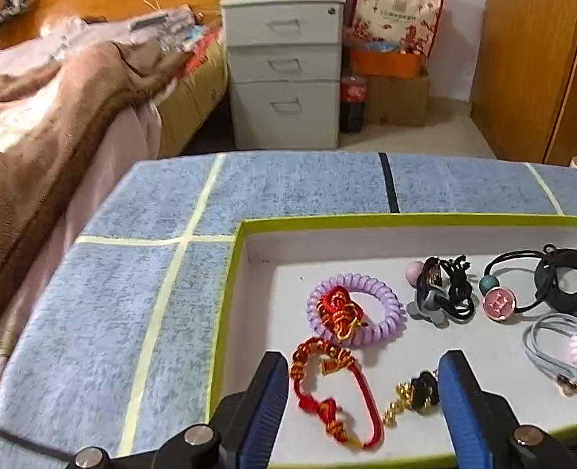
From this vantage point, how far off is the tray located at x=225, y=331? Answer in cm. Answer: 18.7 cm
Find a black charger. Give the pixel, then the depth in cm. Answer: I don't see any black charger in this image.
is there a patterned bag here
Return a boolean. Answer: true
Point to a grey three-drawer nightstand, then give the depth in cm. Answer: x=283, y=70, 121.0 cm
